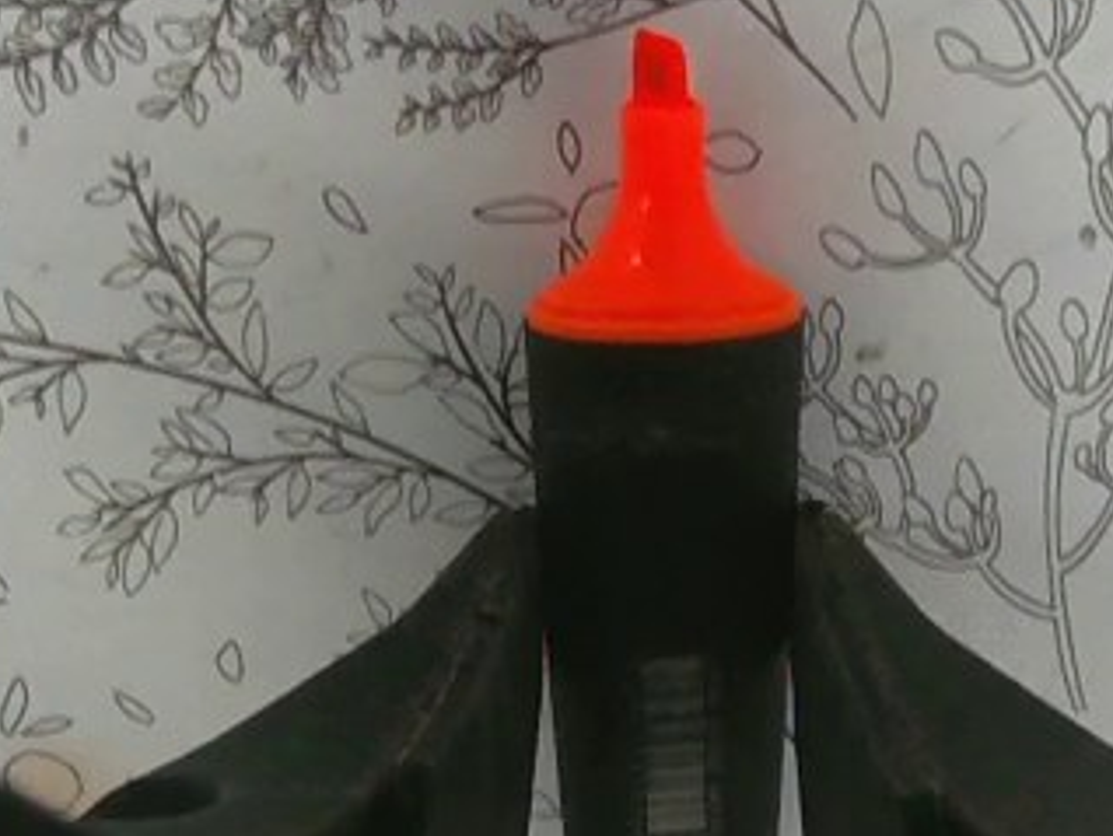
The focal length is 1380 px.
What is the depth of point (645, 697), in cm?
14.2
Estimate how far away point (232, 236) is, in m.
0.14
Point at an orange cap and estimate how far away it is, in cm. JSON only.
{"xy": [663, 274], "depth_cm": 13.1}
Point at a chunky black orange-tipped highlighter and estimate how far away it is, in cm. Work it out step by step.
Pixel: (663, 344)
Opposite edges: (537, 482), (796, 482)
Apparent size = 796 − 537 = 259 px
True size ≈ 2.6 cm
Depth = focal length × true size ÷ apparent size = 1380 × 2.6 ÷ 259 = 13.9 cm
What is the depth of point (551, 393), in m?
0.13
